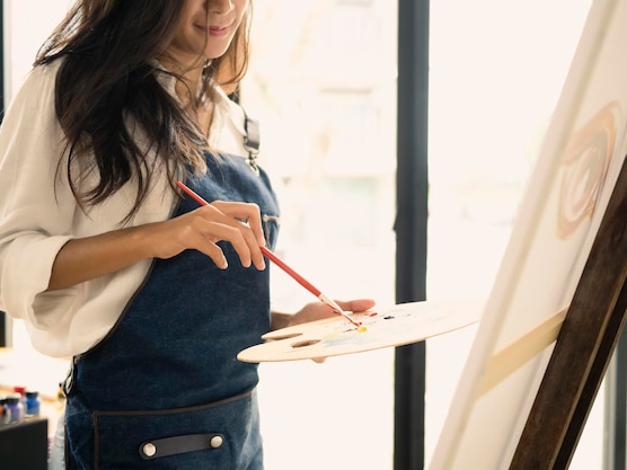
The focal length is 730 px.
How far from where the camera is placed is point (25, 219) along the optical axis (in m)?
0.97

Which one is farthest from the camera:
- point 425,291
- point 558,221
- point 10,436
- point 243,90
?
point 243,90

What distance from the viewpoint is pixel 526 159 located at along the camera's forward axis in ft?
6.63

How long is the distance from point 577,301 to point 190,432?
2.22 feet

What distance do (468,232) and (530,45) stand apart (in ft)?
1.82

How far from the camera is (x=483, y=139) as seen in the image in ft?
6.65

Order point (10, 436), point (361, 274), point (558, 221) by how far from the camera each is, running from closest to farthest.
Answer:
point (558, 221) < point (10, 436) < point (361, 274)

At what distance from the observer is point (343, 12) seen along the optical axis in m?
2.73

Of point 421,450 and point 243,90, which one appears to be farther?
point 243,90

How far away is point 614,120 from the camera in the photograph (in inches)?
20.1

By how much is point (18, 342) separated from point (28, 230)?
1644 mm

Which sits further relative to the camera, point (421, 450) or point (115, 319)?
point (421, 450)

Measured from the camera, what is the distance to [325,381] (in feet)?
8.86

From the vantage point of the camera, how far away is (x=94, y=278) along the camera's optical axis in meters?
1.03

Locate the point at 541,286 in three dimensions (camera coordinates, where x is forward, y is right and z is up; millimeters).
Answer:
(497, 155, -35)

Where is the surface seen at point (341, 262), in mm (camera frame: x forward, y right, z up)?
(2830, 107, -105)

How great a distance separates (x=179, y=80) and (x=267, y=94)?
1669mm

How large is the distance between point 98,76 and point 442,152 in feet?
3.93

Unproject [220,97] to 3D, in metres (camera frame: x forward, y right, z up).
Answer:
(1.31, -0.17, 0.25)

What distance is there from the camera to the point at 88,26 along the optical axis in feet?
3.49

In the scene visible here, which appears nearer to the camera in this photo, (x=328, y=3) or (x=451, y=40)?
(x=451, y=40)

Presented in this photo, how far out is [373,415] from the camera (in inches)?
105

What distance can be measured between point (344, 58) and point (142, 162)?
1.86 metres
